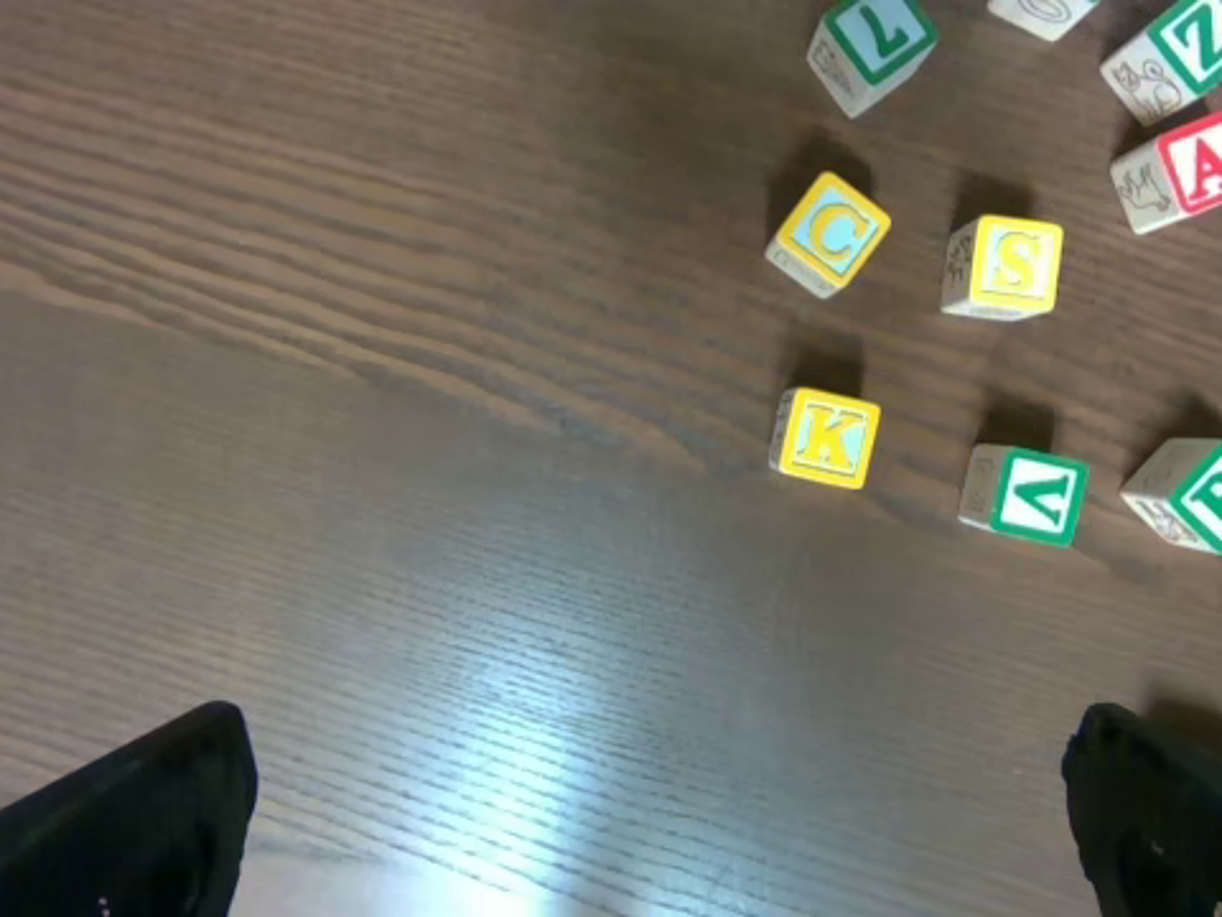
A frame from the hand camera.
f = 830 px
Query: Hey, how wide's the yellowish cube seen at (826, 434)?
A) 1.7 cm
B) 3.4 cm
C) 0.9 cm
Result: B
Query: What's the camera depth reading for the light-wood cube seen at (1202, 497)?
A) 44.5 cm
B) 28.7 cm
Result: B
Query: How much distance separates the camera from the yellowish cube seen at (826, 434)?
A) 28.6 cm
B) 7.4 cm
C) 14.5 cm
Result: A
